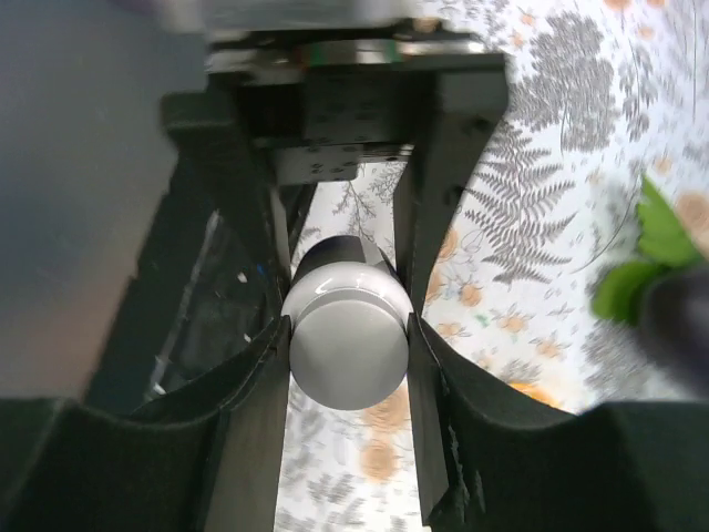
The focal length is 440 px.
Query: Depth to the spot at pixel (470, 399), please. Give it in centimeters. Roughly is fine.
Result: About 8 cm.
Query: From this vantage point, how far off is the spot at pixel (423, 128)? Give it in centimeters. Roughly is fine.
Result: Maybe 14 cm.
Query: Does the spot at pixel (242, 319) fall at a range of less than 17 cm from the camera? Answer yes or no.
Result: no
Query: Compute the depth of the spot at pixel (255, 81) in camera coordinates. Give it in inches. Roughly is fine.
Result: 5 in, roughly.
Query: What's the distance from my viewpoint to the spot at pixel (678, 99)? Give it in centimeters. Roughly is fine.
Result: Somewhere near 41 cm.
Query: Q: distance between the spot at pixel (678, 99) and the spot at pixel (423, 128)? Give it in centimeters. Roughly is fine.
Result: approx 41 cm
